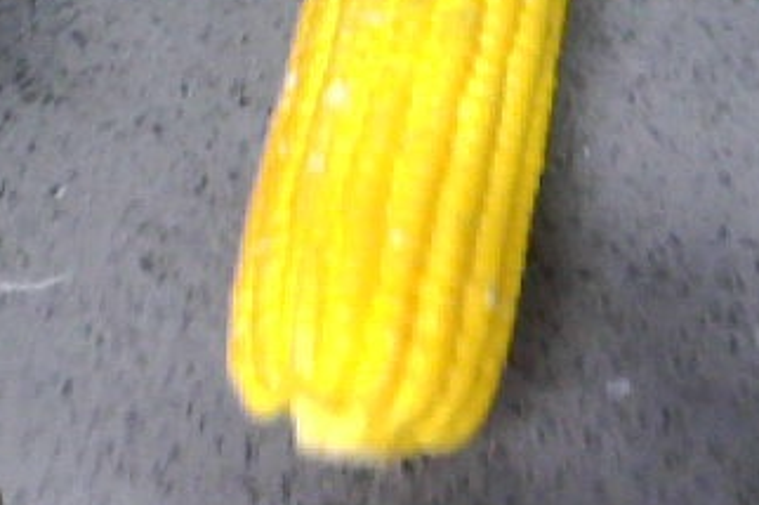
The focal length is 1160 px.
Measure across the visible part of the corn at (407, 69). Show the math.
Actual size ≈ 4.8 cm
Edges: (294, 49), (551, 96)
Size in the image = √((551 - 294)² + (96 - 49)²) = 261 px
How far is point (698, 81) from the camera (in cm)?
25.0
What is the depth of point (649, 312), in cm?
23.8
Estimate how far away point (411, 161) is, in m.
0.197
